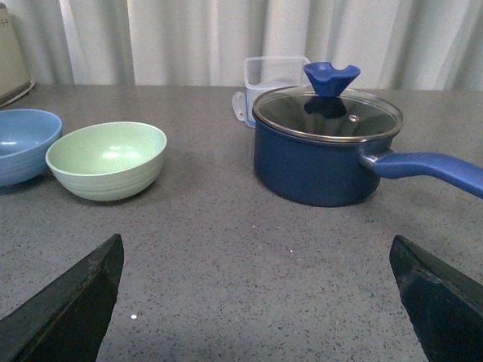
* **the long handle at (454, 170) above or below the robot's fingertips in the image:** Above.
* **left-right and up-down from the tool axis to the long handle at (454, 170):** Right: 17.1 cm, down: 5.6 cm.
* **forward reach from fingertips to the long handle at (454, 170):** 14.2 cm.
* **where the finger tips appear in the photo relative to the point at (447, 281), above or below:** Above.
